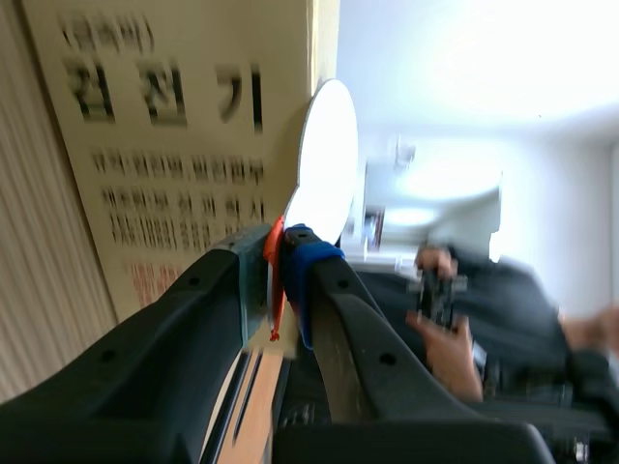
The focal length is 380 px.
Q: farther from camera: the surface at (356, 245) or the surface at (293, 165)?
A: the surface at (356, 245)
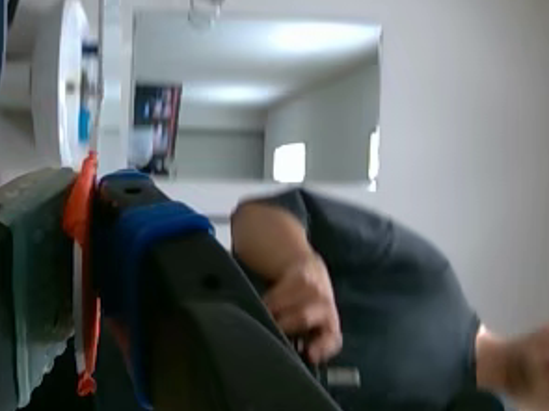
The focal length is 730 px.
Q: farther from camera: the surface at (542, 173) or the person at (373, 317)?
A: the surface at (542, 173)
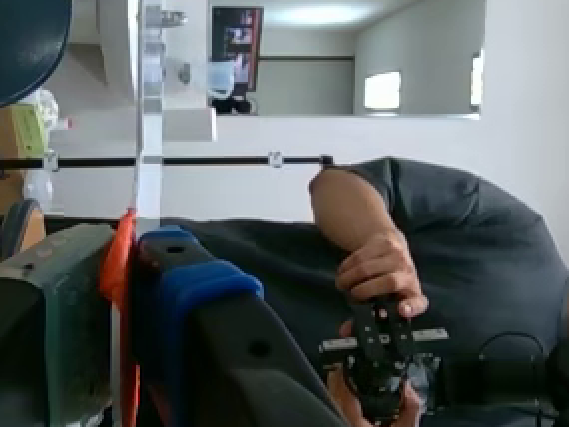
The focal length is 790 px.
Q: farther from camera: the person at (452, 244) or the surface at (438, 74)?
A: the surface at (438, 74)
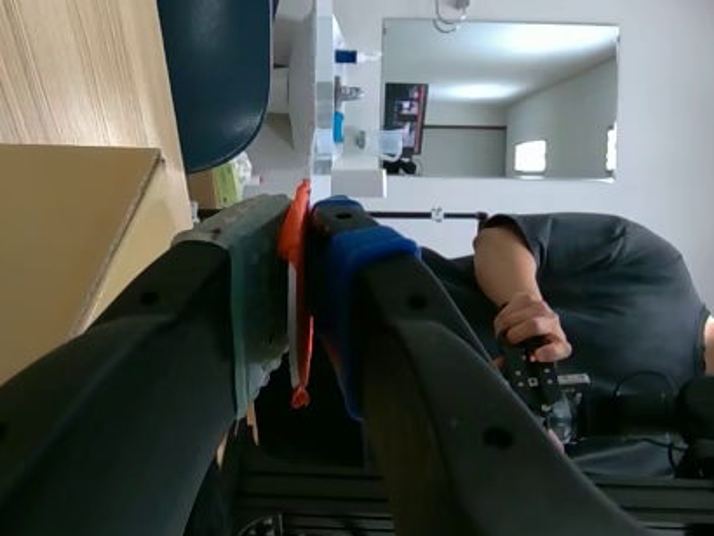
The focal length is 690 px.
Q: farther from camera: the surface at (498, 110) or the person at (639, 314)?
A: the surface at (498, 110)
